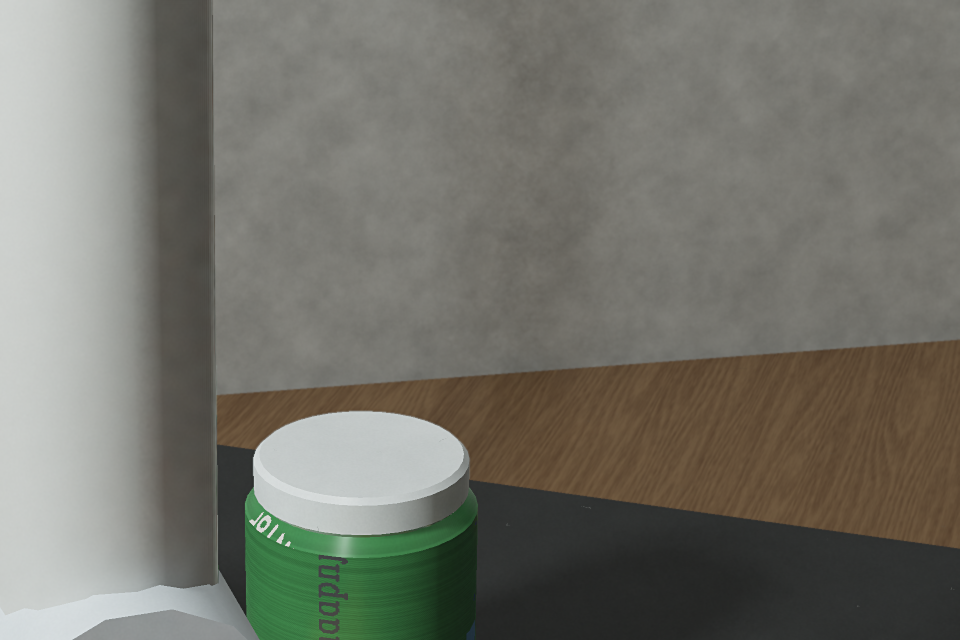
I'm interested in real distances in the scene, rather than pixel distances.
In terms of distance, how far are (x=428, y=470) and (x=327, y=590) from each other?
5.4cm

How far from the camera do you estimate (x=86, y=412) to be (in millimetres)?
686

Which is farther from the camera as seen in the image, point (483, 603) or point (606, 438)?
point (606, 438)

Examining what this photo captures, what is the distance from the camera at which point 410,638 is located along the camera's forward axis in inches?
37.86

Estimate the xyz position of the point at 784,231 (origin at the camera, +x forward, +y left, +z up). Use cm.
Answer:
(364.7, -39.7, 11.5)

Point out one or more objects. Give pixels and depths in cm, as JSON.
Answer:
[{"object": "jar", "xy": [361, 531], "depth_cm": 94.5}]

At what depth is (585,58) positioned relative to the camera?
3.494 meters

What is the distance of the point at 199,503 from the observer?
71.4 centimetres

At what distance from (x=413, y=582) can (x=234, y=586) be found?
0.609ft

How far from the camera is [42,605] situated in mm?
709

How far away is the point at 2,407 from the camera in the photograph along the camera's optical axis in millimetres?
697

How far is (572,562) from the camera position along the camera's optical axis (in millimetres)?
1147

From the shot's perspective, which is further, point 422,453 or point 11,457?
point 422,453

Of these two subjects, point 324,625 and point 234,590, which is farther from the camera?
point 234,590

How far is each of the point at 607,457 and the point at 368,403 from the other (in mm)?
331

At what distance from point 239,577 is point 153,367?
17.81 inches

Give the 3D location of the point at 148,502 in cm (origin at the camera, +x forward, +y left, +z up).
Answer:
(70.0, 8.3, -4.6)

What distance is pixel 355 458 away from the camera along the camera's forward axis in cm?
97.1
